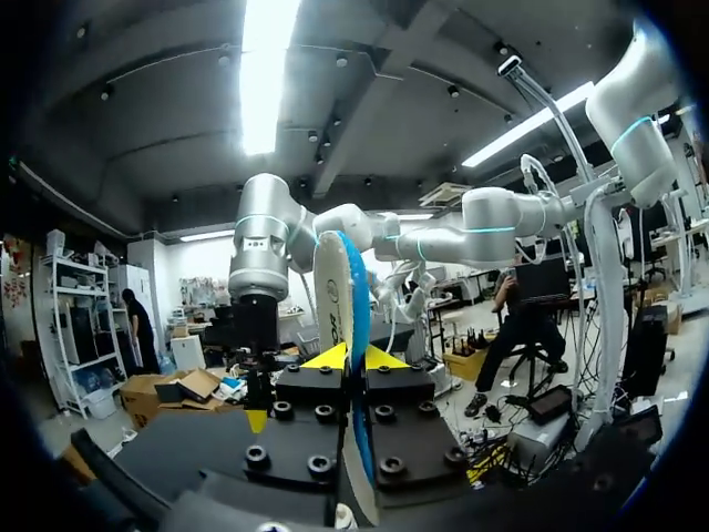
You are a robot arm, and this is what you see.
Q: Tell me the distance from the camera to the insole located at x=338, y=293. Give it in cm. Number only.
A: 12
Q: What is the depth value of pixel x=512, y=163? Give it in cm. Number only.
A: 389
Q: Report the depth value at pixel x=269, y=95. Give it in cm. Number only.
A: 131
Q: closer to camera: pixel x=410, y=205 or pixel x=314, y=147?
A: pixel x=314, y=147
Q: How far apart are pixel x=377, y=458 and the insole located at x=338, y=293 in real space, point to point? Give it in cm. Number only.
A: 8
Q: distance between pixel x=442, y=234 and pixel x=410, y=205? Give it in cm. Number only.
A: 509
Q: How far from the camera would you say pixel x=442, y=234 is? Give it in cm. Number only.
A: 52
